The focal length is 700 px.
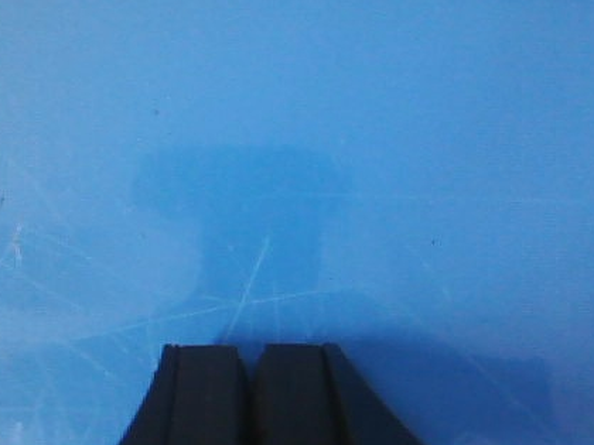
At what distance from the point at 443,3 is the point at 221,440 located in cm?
8.6

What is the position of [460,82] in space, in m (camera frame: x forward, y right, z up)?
(0.127, 0.029, 0.025)

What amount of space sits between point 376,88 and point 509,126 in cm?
2.4

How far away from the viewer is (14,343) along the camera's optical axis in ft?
0.395

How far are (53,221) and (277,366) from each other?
0.050 metres

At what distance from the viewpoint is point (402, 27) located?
127mm

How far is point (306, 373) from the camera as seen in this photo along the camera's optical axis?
0.101 meters

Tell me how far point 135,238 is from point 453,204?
0.057m

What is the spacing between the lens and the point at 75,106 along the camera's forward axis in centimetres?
12.4

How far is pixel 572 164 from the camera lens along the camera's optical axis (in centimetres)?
12.7

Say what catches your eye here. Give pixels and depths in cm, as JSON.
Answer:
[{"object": "blue door", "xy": [251, 81], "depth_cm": 12.6}]

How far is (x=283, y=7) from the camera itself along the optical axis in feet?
0.414

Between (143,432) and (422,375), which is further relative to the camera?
(422,375)

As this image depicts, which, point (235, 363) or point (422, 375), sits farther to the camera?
point (422, 375)

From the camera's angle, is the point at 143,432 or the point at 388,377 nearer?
the point at 143,432

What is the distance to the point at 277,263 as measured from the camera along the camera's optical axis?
123mm

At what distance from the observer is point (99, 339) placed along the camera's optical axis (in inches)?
4.77

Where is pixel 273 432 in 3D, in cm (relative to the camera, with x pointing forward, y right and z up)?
(8.9, -0.3, -2.7)
